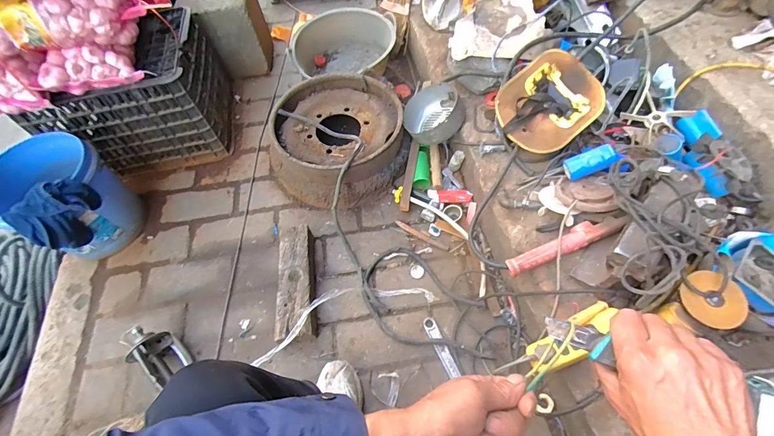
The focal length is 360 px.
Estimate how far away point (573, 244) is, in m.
0.770
